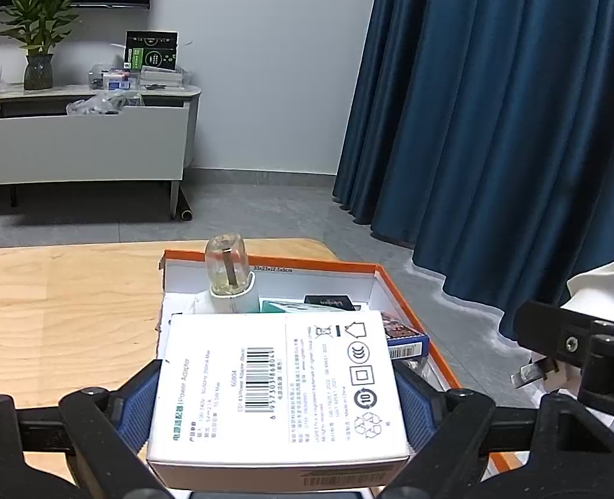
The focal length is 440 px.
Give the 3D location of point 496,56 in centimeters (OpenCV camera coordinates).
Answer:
(59.4, -60.1, 118.6)

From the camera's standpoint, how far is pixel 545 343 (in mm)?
144

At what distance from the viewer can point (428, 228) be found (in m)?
1.471

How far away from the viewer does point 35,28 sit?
1.141m

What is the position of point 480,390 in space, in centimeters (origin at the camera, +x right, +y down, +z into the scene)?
(44.0, 34.5, 100.3)

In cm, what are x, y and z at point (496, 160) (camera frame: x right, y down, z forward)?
(55.4, -26.0, 118.3)

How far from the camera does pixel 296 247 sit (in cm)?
60.5

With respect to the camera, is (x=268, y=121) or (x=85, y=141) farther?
(x=268, y=121)

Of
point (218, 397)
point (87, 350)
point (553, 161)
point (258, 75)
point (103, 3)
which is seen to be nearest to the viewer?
point (218, 397)

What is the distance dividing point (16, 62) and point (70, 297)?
4.853 ft

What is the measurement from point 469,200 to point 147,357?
1.240 meters

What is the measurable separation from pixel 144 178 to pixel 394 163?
888mm

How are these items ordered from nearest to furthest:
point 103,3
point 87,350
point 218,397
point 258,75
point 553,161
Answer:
point 218,397 < point 87,350 < point 553,161 < point 103,3 < point 258,75

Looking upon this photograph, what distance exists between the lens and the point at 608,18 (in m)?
0.782

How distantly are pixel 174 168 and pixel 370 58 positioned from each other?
941 millimetres

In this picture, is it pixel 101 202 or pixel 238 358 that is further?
pixel 101 202

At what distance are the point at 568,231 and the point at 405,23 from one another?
0.976 metres

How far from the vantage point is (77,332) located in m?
0.360

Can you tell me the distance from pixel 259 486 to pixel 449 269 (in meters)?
1.364

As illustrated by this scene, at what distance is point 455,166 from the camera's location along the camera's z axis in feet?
4.476

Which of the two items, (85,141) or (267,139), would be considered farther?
(267,139)

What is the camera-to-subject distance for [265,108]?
1838 millimetres

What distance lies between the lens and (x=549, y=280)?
1099 millimetres
